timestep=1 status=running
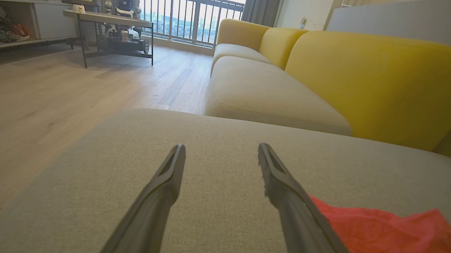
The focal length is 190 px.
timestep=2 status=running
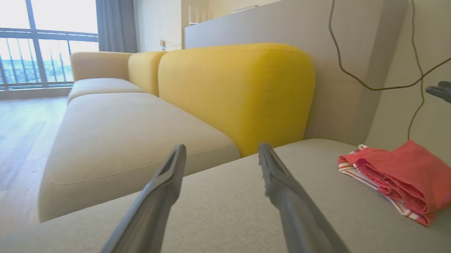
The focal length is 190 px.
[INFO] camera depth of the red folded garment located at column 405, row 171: 0.32 m.
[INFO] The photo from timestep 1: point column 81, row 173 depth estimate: 0.25 m.
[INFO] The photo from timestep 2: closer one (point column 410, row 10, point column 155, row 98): Point column 410, row 10.
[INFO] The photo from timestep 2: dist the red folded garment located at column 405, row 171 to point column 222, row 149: 0.47 m.
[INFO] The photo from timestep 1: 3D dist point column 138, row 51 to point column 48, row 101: 1.64 m.
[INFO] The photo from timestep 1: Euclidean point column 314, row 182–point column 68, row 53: 2.74 m.
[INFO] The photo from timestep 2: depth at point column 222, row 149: 0.66 m.
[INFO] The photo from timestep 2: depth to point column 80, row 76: 2.05 m.
